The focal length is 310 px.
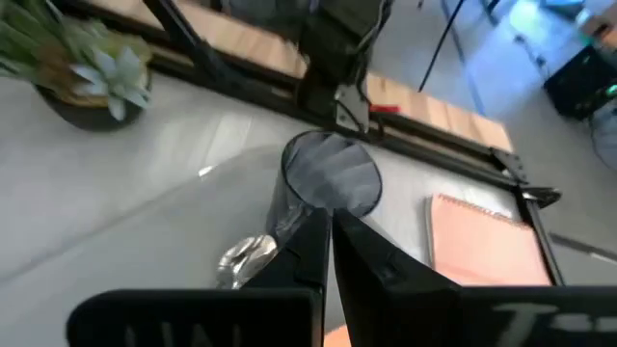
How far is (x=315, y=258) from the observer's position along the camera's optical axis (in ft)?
0.229

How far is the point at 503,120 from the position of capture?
2321 millimetres

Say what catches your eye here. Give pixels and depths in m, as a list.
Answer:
- cup [328, 178]: 0.285 m

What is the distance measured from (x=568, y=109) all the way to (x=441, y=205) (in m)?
3.054

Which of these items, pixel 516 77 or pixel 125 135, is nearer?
pixel 125 135

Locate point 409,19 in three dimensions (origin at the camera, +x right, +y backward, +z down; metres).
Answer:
(0.931, -2.846, -1.397)

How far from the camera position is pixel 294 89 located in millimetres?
458

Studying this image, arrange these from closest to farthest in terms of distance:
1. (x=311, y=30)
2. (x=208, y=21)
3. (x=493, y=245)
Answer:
(x=311, y=30) < (x=493, y=245) < (x=208, y=21)

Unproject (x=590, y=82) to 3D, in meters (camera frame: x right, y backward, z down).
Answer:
(2.272, -2.491, -0.725)

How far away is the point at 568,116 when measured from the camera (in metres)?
2.679

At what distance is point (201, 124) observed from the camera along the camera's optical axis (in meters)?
0.387

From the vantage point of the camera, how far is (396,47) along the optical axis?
8.087 ft

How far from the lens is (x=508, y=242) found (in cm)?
42.5

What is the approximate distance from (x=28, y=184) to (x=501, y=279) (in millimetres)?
523

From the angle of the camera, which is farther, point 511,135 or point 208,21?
point 511,135

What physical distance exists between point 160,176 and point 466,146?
0.457 m

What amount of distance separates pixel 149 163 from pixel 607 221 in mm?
2683

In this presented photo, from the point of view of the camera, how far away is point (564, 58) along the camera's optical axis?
3293mm
